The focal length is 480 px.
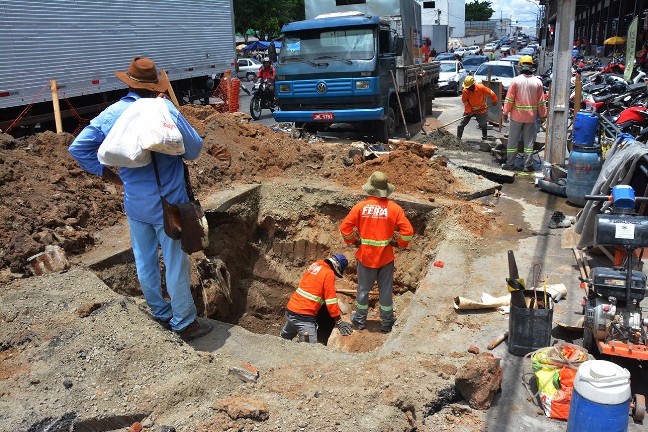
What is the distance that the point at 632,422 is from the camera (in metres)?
3.13

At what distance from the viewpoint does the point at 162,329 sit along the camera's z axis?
3.97 metres

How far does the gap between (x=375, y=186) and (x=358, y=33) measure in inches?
265

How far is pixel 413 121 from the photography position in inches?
612

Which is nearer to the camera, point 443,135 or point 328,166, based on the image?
point 328,166

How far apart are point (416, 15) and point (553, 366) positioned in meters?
14.3

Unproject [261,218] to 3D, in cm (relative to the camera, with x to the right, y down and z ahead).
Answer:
(-103, 4, 791)

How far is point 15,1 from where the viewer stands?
391 inches

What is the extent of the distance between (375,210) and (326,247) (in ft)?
8.90

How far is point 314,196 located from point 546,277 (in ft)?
12.6

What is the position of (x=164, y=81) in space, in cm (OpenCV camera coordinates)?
(-138, -117, 420)

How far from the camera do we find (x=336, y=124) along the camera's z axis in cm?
1461

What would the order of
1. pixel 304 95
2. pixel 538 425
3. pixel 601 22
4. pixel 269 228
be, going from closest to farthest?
1. pixel 538 425
2. pixel 269 228
3. pixel 304 95
4. pixel 601 22

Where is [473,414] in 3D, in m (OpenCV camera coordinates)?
(1.01, 1.35, 3.29)

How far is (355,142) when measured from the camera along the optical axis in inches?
386

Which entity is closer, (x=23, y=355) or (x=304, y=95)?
(x=23, y=355)

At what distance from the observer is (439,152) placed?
11281 mm

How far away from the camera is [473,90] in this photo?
11.6 metres

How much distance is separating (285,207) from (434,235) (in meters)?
2.51

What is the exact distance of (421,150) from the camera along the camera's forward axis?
9.05 metres

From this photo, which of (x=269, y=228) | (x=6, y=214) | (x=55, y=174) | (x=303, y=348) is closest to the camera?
(x=303, y=348)

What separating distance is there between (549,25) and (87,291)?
160ft

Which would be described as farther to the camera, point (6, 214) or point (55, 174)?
point (55, 174)
